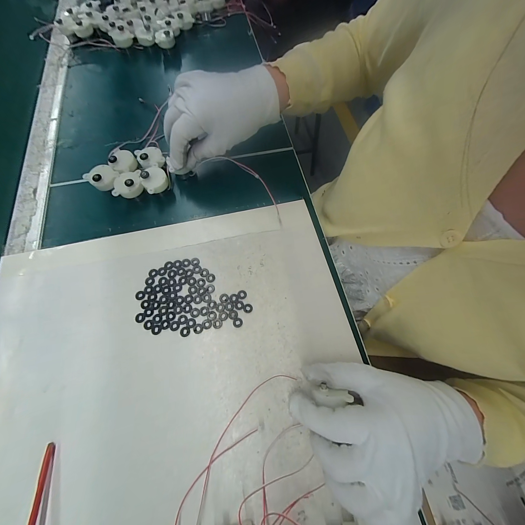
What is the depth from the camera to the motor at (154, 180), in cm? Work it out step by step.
Edges: (141, 180), (168, 180)
Physical span parallel to the image plane ≈ 3.5 cm
Span in pixels = 168 - 141 = 27 px
Focal length ≈ 230 px
Depth = focal length * physical span / span in pixels = 230 * 3.5 / 27 = 29.8 cm
